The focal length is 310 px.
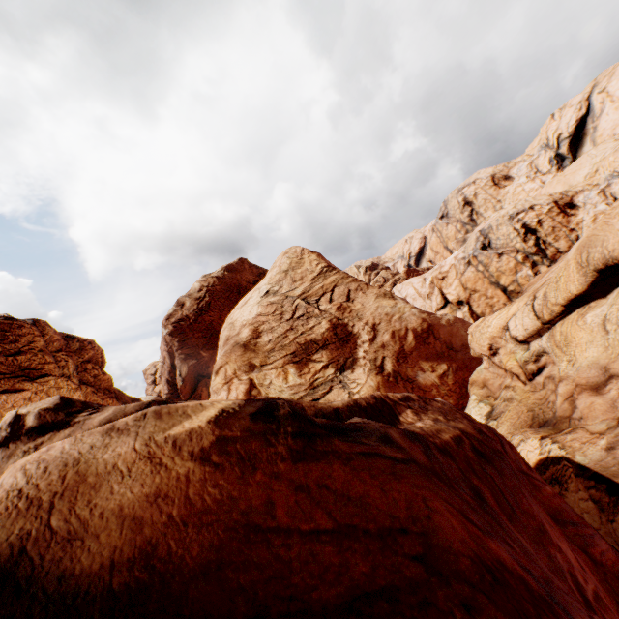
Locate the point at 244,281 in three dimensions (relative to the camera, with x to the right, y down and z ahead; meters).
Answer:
(-12.54, -5.30, 59.47)

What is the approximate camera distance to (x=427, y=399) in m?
10.5

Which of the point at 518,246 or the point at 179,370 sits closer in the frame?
the point at 518,246

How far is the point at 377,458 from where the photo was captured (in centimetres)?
465

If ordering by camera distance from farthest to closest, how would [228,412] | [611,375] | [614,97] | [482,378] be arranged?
1. [614,97]
2. [482,378]
3. [611,375]
4. [228,412]

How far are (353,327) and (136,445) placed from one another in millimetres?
28007

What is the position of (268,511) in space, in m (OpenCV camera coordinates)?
(-0.46, 2.28, 3.50)

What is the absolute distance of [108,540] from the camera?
318 cm

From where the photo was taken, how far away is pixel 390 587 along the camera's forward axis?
3.46 meters

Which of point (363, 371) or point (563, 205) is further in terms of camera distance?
point (563, 205)

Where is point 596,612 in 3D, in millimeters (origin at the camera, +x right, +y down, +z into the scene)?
(4814, 5090, 5195)

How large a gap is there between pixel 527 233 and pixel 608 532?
41166 mm

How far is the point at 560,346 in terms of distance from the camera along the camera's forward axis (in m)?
15.0

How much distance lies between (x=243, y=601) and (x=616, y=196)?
55300mm

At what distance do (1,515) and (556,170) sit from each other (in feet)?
313

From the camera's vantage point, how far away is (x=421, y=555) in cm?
379

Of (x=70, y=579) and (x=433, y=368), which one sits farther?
(x=433, y=368)

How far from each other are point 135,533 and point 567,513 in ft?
34.8

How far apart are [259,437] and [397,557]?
216 centimetres

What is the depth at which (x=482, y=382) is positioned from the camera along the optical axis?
72.8ft

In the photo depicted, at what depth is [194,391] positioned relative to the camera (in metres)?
49.5

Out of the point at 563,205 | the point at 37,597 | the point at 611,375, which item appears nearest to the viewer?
the point at 37,597

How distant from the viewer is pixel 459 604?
3.49 meters
